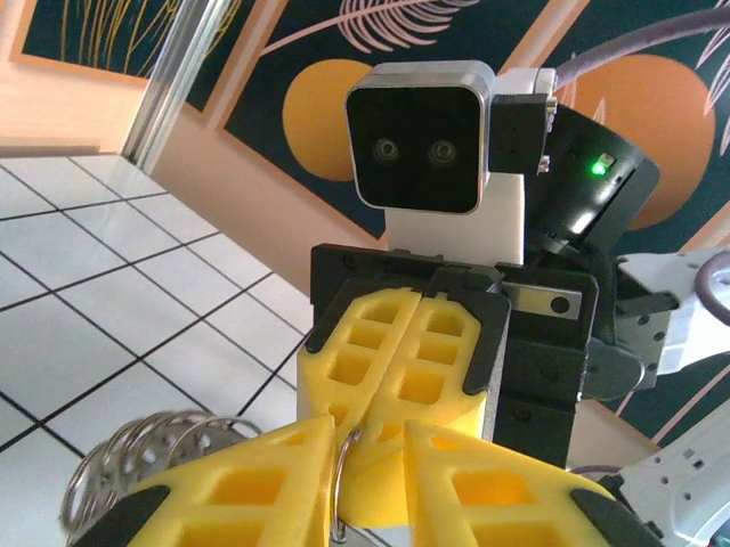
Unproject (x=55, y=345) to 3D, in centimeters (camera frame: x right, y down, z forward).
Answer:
(-24.8, 5.6, 36.1)

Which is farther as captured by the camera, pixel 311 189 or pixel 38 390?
pixel 311 189

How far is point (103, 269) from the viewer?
0.463 meters

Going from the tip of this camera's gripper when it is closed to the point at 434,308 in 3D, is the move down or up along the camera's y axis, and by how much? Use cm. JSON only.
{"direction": "up", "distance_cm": 2.5}

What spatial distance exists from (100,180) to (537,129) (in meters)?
0.617

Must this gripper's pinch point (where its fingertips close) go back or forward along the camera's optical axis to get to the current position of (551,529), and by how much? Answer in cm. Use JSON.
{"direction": "back", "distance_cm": 3.6}

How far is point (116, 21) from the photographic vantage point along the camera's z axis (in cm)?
56.8

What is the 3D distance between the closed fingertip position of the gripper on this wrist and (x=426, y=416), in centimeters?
1.6

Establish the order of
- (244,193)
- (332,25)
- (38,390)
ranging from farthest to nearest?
1. (244,193)
2. (332,25)
3. (38,390)

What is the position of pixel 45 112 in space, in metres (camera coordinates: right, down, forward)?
(-0.398, -0.205, 0.559)

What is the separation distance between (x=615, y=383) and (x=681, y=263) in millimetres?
100

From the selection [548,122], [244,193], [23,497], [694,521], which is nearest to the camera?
[548,122]

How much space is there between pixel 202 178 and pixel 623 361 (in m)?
0.691

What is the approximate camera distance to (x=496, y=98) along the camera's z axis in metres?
0.131

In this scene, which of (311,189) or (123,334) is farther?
(311,189)

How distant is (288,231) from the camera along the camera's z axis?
746 millimetres

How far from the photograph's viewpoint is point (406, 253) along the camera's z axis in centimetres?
16.9

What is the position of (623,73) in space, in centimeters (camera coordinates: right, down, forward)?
(33.9, -26.4, 58.2)

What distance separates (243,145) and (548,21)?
0.472 m

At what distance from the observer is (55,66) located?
0.532 metres

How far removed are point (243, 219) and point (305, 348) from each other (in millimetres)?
670

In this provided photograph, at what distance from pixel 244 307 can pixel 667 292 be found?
441 mm

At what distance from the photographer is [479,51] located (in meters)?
0.612

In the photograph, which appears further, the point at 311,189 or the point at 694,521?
the point at 311,189

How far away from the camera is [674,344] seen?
0.252 m

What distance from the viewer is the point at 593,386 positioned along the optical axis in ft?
0.776

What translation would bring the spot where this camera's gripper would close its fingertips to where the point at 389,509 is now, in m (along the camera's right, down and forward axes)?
(0.004, 0.017, 0.004)
